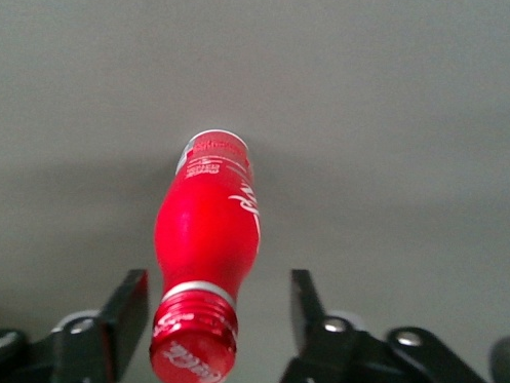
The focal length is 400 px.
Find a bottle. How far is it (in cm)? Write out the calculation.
Pixel: (208, 223)
Opposite edges: (157, 259), (253, 262)
Span in pixels = √((253 − 157)² + (262 − 259)²) = 96 px
True span ≈ 3.9 cm
Distance = focal length × true span / span in pixels = 400 × 3.9 / 96 = 16.2 cm
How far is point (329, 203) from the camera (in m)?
0.303
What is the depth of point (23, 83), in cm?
27.0
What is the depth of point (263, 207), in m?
0.302
